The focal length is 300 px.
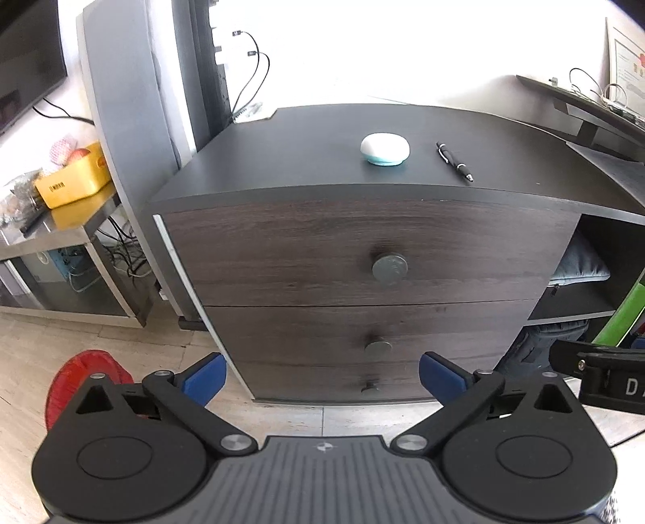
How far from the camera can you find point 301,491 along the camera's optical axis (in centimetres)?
4.5

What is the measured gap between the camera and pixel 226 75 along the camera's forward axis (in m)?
0.52

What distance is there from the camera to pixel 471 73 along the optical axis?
0.53 m

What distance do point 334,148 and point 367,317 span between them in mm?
248

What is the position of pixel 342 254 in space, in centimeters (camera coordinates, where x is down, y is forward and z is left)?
(-3.5, 36.1, -1.9)

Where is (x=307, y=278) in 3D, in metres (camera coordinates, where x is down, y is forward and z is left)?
(-0.006, 0.392, 0.025)

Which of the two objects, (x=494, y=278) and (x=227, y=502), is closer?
(x=227, y=502)

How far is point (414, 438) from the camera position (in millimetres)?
61

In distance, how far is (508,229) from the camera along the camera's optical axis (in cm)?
32.0

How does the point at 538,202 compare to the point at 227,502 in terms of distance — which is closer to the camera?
the point at 227,502

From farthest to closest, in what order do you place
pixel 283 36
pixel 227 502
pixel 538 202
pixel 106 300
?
1. pixel 106 300
2. pixel 283 36
3. pixel 538 202
4. pixel 227 502

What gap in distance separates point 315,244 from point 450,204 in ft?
0.53

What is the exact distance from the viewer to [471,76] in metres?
0.53

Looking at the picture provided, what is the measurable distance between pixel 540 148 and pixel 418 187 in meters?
0.36

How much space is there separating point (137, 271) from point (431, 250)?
0.89 meters

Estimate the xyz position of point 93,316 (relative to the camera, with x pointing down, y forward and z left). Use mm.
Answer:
(102, 723, 727)

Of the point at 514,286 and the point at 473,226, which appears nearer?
the point at 473,226

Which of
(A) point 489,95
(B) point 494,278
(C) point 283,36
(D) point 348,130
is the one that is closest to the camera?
(B) point 494,278

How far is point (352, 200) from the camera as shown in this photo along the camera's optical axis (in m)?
0.31

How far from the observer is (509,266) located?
0.36 m

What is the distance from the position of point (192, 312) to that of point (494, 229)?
82.1cm

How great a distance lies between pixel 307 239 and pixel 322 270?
0.168 ft

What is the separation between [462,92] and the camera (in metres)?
0.57
